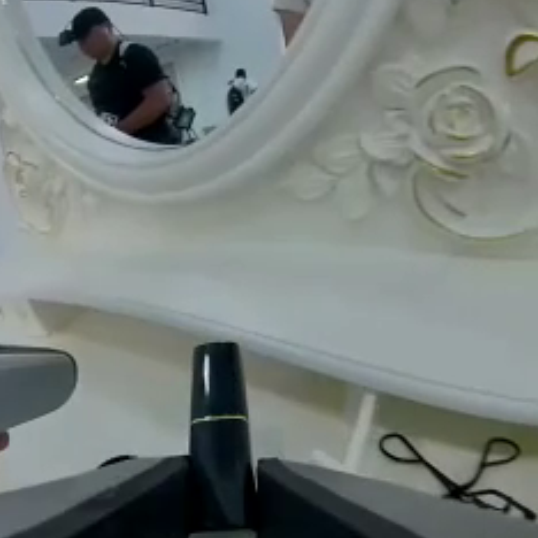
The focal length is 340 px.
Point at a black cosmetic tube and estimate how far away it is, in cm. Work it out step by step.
Position in the image: (219, 431)
Endpoints: (221, 343), (221, 529)
Size in pixels = 529 - 343 = 186 px
Physical size: about 6.6 cm
Depth = focal length * physical size / size in pixels = 340 * 6.6 / 186 = 12.1 cm
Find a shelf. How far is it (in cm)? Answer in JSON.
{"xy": [414, 316], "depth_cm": 18.3}
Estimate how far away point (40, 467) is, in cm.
25.0
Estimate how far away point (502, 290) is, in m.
0.182
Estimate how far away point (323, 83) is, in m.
0.202
